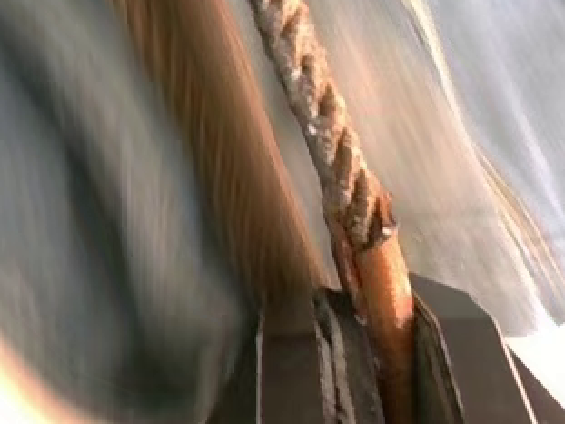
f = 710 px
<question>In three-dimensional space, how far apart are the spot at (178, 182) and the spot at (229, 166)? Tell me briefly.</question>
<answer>The spot at (178, 182) and the spot at (229, 166) sit about 0.7 cm from each other.</answer>
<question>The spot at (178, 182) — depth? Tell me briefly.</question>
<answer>The distance between the lens and the spot at (178, 182) is 9.5 cm.</answer>
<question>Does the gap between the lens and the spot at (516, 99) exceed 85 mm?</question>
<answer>yes</answer>
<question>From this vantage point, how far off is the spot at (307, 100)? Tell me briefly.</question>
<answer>The range from the camera to the spot at (307, 100) is 7.8 cm.</answer>
